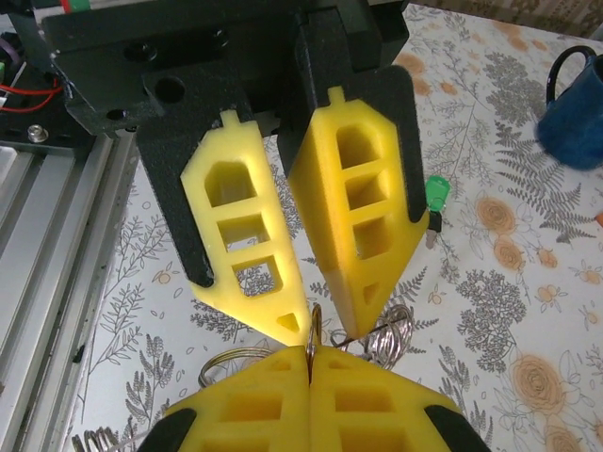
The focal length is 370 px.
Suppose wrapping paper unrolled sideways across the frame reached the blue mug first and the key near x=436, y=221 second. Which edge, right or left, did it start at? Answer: right
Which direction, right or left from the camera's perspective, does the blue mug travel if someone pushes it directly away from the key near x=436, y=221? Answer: right
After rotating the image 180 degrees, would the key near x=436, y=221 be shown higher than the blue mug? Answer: yes
